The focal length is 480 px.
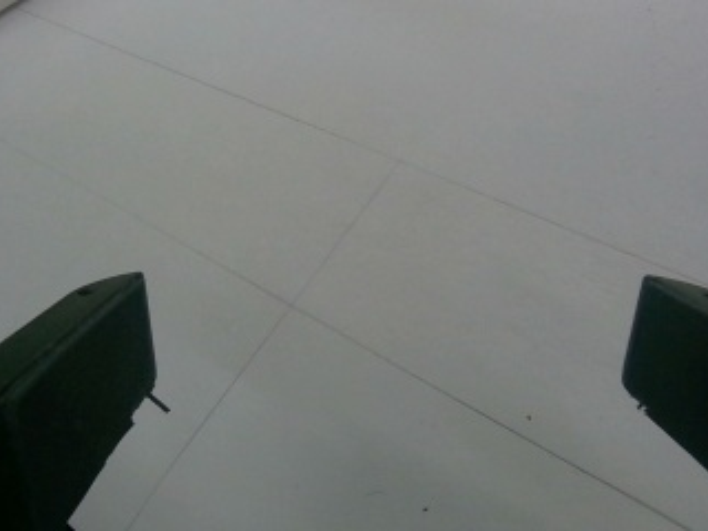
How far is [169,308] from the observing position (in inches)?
8.20

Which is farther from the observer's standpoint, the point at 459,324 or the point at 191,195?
the point at 191,195

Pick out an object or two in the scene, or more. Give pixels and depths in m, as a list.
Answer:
- mat [388, 375]: 0.187 m

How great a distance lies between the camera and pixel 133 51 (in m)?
0.305

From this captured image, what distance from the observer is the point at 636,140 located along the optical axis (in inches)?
9.45

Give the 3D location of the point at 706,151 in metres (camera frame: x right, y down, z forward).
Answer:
(0.169, -0.055, 0.233)

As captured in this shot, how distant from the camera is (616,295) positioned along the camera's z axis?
0.198m

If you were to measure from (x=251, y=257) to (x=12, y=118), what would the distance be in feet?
0.621

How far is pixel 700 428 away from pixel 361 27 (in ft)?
0.951

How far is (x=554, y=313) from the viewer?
0.643ft

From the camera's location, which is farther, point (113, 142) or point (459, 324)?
point (113, 142)

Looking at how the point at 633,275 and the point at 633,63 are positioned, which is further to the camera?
the point at 633,63

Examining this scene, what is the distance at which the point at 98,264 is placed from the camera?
8.78 inches

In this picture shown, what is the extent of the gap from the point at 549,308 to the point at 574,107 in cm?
12.2

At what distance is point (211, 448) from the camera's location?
6.99 inches

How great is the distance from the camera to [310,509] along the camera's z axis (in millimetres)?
165

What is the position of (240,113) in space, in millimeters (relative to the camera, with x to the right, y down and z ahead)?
(-64, -85, 268)

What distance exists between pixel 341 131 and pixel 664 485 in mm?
205
